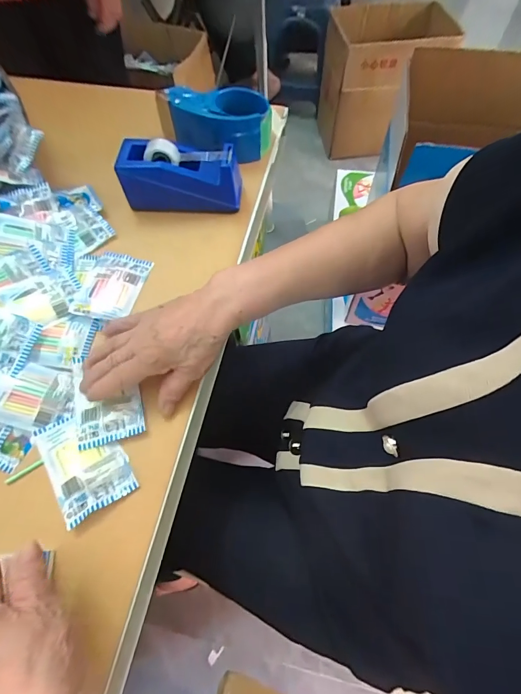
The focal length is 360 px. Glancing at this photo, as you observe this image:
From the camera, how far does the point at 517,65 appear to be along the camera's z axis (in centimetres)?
54.1

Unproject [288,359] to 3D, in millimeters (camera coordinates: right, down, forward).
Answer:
(41, 19, 536)

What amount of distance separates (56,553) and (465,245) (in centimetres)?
41.2

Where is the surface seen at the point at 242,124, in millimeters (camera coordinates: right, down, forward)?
(-23, -297, 477)

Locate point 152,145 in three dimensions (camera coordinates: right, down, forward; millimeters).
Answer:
(-130, -243, 432)

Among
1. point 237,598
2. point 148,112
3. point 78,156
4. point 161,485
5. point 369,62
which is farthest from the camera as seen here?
point 369,62

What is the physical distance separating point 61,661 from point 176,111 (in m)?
0.580

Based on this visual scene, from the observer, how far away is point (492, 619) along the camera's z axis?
7.02 inches

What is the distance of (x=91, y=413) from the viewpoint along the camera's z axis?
0.360 metres

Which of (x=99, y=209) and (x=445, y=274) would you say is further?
(x=99, y=209)

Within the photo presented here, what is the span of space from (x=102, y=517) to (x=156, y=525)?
0.049 metres

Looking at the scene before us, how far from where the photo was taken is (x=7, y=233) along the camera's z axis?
0.412 m

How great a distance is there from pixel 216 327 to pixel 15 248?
26.8 cm

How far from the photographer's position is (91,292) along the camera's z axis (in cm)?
42.1

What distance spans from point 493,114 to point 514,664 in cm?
72.9

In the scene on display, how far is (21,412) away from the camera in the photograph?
35.9 cm

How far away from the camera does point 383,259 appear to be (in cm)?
36.7

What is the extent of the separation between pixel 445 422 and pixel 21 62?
0.961m

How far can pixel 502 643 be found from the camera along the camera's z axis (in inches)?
6.77

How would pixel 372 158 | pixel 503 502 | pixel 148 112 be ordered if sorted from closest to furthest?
pixel 503 502
pixel 148 112
pixel 372 158

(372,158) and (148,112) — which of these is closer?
(148,112)

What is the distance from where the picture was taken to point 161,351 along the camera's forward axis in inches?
13.16

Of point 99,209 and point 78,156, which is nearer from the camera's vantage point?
point 99,209
